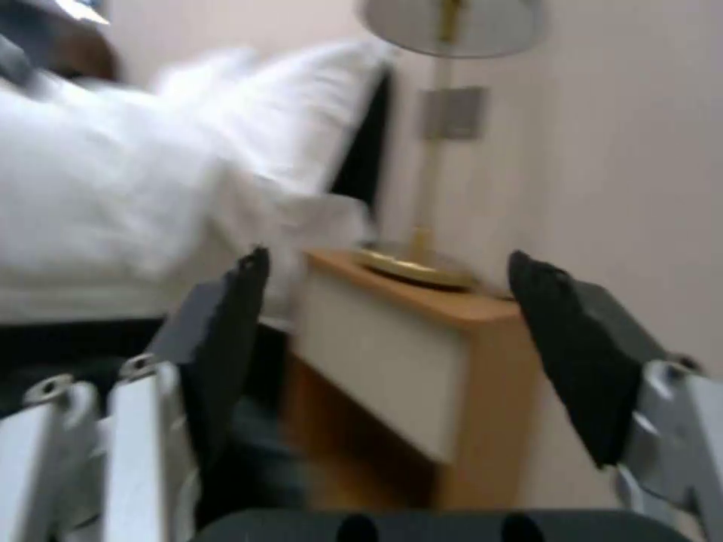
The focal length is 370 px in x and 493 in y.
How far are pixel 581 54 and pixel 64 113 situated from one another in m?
0.896

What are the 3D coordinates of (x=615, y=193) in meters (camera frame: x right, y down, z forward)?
(0.459, -0.108, 0.658)

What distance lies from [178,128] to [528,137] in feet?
2.197

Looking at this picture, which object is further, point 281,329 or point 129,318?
point 281,329

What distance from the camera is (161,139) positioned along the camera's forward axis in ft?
1.791

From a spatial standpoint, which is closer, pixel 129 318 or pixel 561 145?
pixel 129 318

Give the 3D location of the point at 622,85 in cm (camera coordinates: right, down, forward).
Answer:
(46.7, -25.2, 65.2)

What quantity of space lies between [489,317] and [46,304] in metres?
0.633

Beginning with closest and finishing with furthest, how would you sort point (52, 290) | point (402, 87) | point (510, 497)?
1. point (52, 290)
2. point (510, 497)
3. point (402, 87)

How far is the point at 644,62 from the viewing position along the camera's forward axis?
63.0cm

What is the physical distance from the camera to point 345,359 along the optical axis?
0.651 metres

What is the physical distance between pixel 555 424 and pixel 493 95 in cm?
54.3

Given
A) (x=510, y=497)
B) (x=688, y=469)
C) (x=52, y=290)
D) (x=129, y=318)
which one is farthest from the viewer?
(x=510, y=497)

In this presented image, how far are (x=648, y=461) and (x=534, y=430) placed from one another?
75.6 centimetres

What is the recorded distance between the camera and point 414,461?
2.954 ft

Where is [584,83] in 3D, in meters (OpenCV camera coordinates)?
(0.425, -0.272, 0.696)

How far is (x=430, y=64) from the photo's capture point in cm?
95.2

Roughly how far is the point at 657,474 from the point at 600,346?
23 mm

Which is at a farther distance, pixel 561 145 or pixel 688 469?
pixel 561 145

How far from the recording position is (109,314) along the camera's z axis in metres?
0.570

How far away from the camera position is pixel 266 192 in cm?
77.9

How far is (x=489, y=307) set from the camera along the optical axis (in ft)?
1.954

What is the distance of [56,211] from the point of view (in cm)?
50.2
